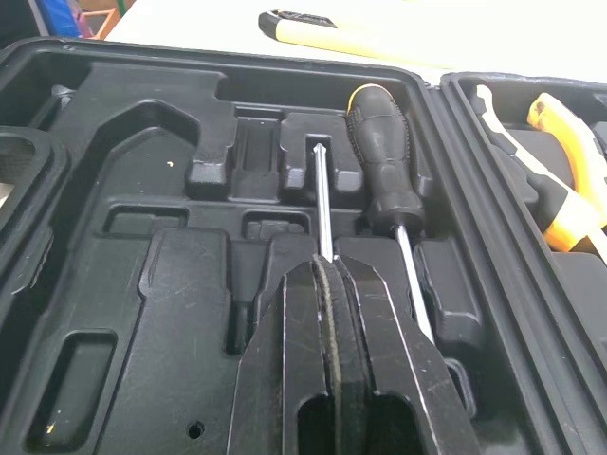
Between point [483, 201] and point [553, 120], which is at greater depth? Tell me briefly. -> In this photo, of point [483, 201] and point [553, 120], the more distant one is point [553, 120].
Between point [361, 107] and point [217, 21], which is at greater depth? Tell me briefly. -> In this photo, of point [361, 107] and point [217, 21], the more distant one is point [217, 21].
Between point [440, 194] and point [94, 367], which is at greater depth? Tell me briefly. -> In this photo, of point [440, 194] and point [94, 367], the more distant one is point [440, 194].
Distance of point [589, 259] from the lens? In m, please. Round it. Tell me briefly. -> Measured from the camera, point [589, 259] is 0.12m away.
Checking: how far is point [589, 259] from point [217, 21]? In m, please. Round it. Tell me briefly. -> The distance from point [589, 259] to point [217, 21] is 0.27m.
